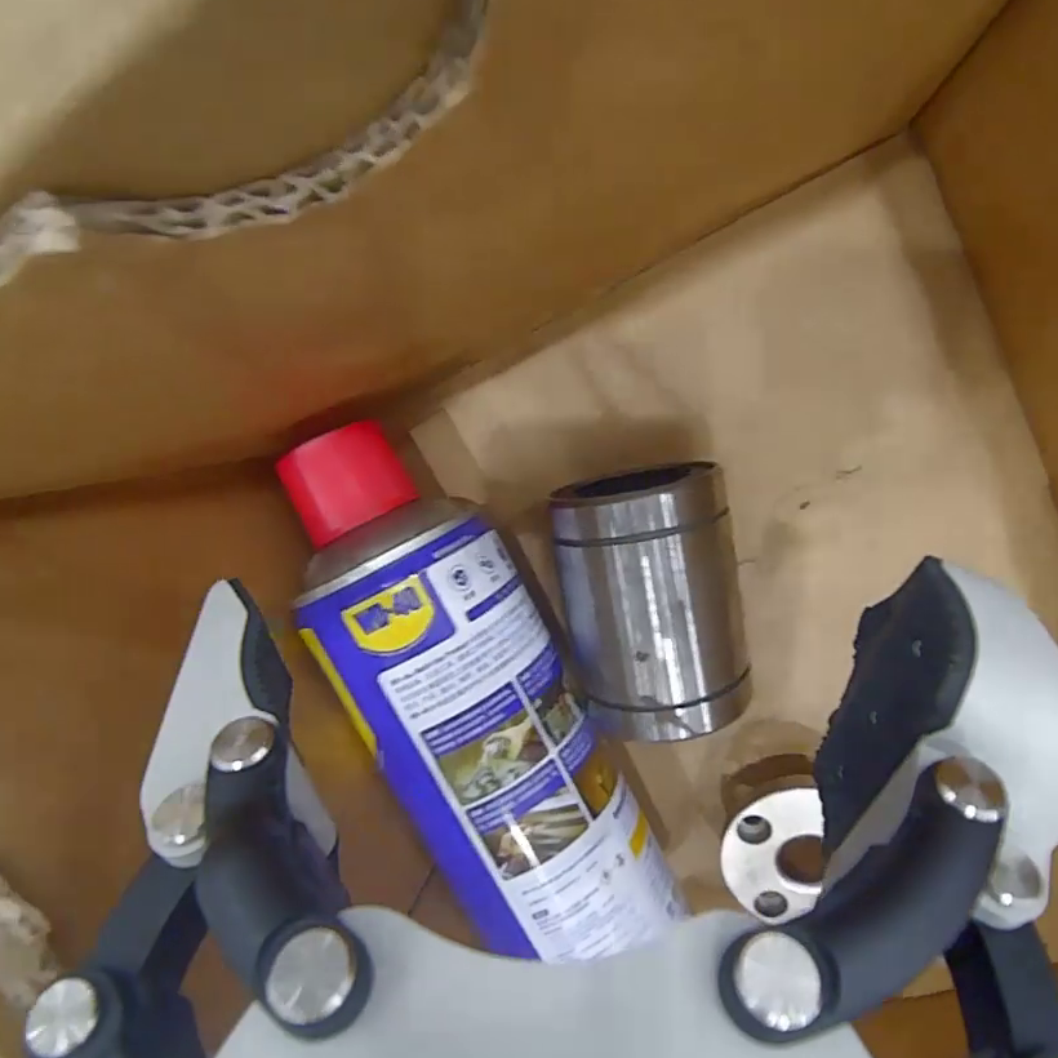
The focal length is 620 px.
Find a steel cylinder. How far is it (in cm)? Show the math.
Location: (649, 601)
Opposite edges: (562, 620), (738, 592)
Size in pixels = sqrt((738 - 562)^2 + (620 - 592)^2) = 178 px
Physical size ≈ 4.9 cm
Depth = focal length * physical size / size in pixels = 620 * 4.9 / 178 = 17.1 cm
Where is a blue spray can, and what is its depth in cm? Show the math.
Location: (474, 680)
Opposite edges: (372, 748), (555, 650)
Size in pixels = sqrt((555 - 372)^2 + (748 - 650)^2) = 208 px
Physical size ≈ 5.7 cm
Depth = focal length * physical size / size in pixels = 620 * 5.7 / 208 = 17.0 cm
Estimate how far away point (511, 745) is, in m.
0.17
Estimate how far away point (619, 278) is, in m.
0.18
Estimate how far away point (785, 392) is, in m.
0.19
